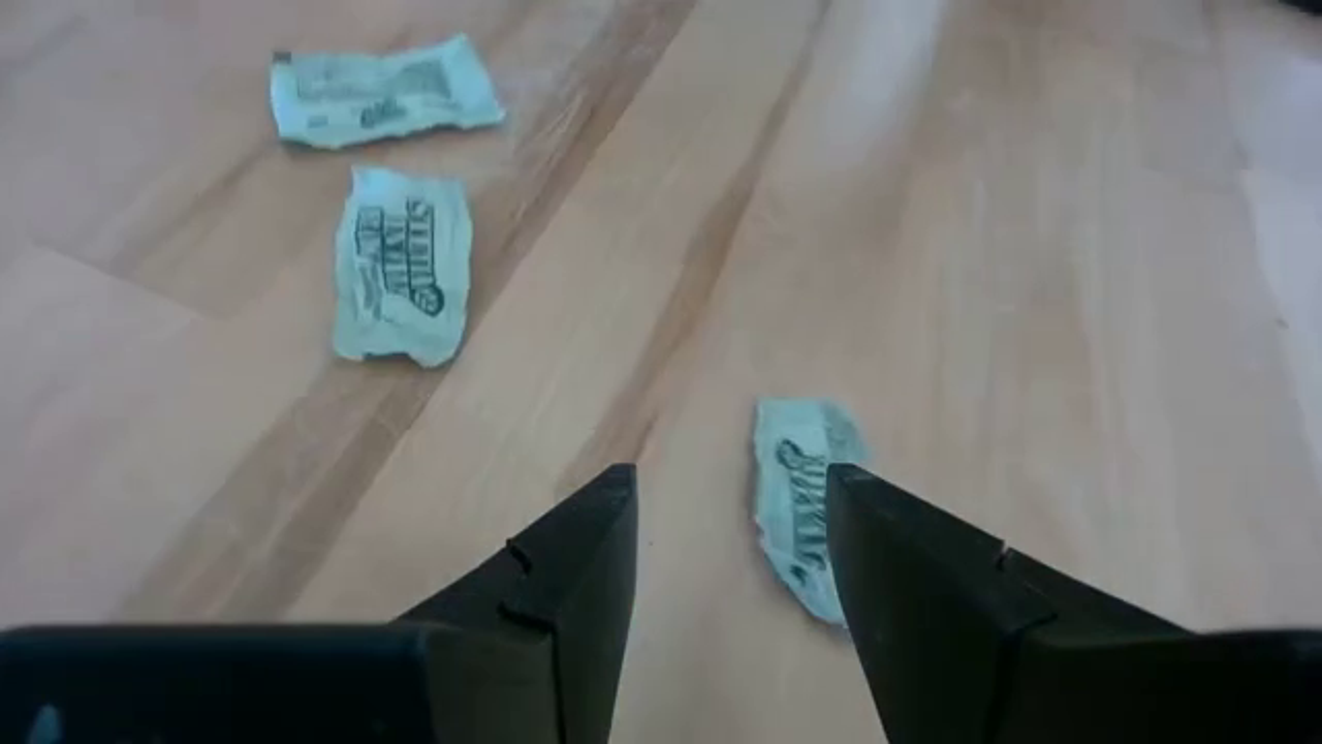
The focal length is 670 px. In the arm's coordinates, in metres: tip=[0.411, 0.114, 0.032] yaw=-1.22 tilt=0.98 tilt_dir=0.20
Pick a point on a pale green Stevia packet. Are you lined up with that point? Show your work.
Pale green Stevia packet: at (405, 226)
Where the gripper would land, going straight down: (678, 559)
Offset right in the image ≈ -0.069 m
Offset up in the image ≈ 0.075 m
Image right, in the arm's axes = (cos(yaw), sin(yaw)) = (cos(-1.22), sin(-1.22)) = (0.344, -0.939)
Image up, in the arm's axes = (-sin(yaw), cos(yaw)) = (0.939, 0.344)
Move = offset right × image right + offset up × image up = -0.069 × (0.344, -0.939) + 0.075 × (0.939, 0.344) = (0.047, 0.091) m
Goal = tip + move = (0.411, 0.114) + (0.047, 0.091) = (0.458, 0.205) m
Length of the move = √(0.047² + 0.091²) = 0.102 m
Lined up (within 0.02 m)? 0.102 ≥ 0.02, so no
